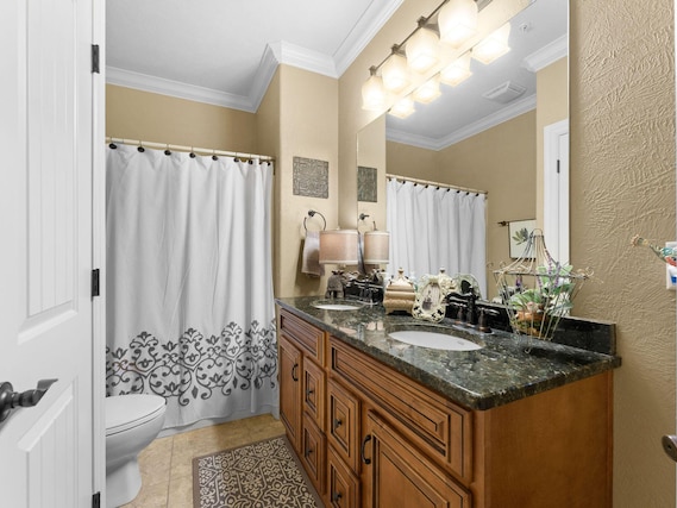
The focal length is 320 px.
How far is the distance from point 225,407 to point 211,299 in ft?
2.54

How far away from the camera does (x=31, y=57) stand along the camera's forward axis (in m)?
0.70

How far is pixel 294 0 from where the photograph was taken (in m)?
1.89

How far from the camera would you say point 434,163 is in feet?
5.64

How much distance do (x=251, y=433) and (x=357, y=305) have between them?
3.70 feet

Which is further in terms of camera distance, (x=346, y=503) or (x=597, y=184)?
(x=346, y=503)

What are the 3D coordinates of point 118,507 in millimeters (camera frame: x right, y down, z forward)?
(-1024, 1179, 1503)

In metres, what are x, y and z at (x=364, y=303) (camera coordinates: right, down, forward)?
(0.16, 0.31, 2.01)

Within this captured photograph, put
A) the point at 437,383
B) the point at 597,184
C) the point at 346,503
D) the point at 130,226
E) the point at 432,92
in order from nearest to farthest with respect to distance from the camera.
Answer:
the point at 437,383 → the point at 597,184 → the point at 346,503 → the point at 432,92 → the point at 130,226

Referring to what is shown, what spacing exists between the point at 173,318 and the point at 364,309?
1.34 m

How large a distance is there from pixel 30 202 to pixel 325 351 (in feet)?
3.53

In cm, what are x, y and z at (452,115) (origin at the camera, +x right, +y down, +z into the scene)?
(56, -68, 160)

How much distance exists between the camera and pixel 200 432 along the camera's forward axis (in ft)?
7.14

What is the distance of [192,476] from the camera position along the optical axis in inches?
67.9

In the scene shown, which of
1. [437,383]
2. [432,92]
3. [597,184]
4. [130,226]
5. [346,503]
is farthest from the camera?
[130,226]

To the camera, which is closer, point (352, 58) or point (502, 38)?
point (502, 38)

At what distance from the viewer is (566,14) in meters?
1.05

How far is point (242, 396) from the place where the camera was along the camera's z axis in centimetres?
236

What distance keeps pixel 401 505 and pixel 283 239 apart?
1.75 metres

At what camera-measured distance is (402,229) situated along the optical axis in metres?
1.94

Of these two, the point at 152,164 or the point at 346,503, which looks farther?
the point at 152,164

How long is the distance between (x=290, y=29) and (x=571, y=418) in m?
2.48

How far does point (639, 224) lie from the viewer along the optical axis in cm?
89
